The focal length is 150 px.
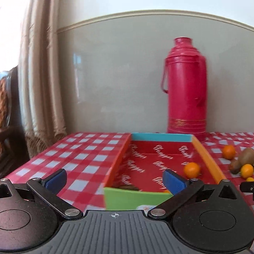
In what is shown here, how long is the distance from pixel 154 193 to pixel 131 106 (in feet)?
1.593

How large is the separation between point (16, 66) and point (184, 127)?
0.815 metres

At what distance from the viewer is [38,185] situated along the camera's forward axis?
0.250 feet

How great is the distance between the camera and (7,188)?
6.4 centimetres

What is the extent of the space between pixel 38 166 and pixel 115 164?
0.748ft

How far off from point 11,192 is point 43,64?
0.642m

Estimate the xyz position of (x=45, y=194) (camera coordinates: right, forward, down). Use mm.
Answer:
(-47, 68, 39)

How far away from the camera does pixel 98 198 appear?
0.215m

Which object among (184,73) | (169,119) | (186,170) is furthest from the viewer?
(169,119)

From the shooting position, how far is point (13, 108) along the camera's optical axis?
1.833 feet

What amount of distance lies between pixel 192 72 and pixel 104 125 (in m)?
0.423

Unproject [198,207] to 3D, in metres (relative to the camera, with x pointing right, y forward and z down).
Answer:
(0.037, 0.059, 0.040)

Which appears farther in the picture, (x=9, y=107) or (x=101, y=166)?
(x=9, y=107)

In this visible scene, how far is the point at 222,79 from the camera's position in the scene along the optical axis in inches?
19.98

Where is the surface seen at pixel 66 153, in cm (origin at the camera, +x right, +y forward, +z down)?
(-17.8, 39.9, 7.6)

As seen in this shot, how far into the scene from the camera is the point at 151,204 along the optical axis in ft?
0.486

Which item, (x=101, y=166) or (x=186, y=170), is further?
(x=101, y=166)

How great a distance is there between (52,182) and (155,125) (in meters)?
0.539

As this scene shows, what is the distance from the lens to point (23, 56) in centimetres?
47.0

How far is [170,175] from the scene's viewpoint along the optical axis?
0.124 metres

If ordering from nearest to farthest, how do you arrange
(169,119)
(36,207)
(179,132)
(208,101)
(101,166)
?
(36,207) < (101,166) < (179,132) < (169,119) < (208,101)

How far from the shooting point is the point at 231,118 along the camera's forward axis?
1.749 feet

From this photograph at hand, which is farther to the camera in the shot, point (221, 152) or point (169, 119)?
point (169, 119)
